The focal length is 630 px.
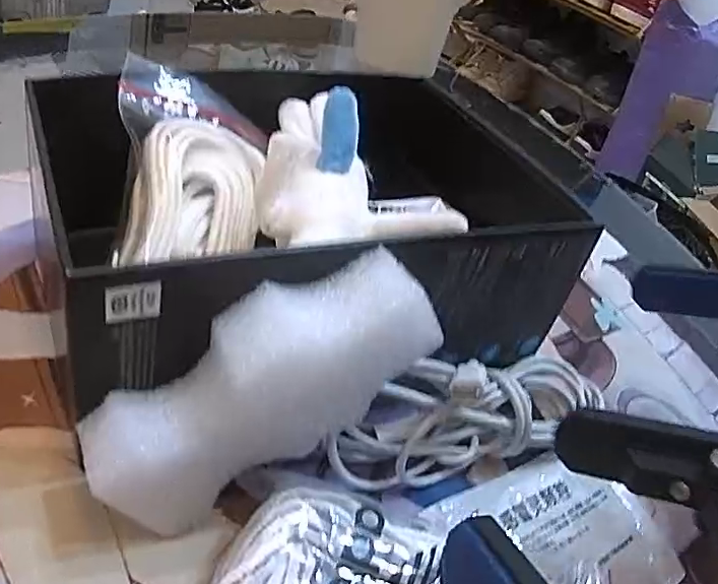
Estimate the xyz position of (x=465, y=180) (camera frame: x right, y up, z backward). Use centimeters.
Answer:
(4.7, 4.7, -26.3)

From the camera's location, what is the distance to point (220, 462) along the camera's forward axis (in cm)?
14.1

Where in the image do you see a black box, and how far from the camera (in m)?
(494, 284), 0.196 m

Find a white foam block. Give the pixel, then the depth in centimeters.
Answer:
(250, 376), 13.3 centimeters

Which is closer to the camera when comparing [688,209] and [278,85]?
[278,85]

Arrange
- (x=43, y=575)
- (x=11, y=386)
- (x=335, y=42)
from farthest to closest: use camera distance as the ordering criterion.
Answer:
(x=335, y=42) → (x=11, y=386) → (x=43, y=575)

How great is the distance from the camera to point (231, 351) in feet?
0.44

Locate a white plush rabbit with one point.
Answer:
(321, 183)

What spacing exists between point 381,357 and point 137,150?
11.7cm

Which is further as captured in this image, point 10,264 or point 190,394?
point 10,264

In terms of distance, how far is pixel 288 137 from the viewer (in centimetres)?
22.6

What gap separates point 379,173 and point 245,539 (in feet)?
0.65

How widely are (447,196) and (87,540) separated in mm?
200

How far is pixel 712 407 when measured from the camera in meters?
0.28

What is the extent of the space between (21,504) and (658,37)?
1.50 metres

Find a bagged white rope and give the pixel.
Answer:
(189, 183)

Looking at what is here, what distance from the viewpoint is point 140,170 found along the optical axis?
0.661 feet

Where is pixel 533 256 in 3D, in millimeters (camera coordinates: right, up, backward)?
(57, 12, -198)

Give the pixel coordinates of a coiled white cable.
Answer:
[473,406]

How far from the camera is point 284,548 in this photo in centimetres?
13.8

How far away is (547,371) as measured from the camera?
0.23 meters

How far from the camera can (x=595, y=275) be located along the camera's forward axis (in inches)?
13.24
